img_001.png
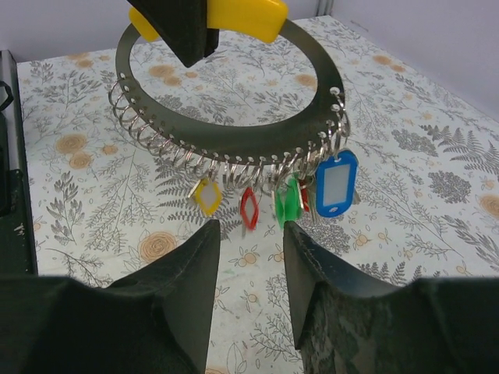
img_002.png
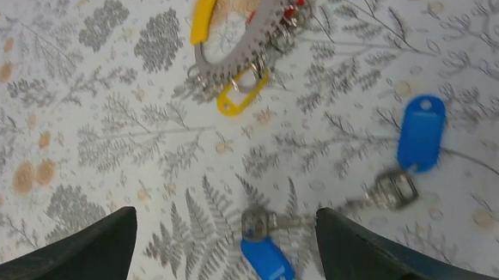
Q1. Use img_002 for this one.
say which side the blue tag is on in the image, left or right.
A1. right

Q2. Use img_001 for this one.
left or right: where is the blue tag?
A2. right

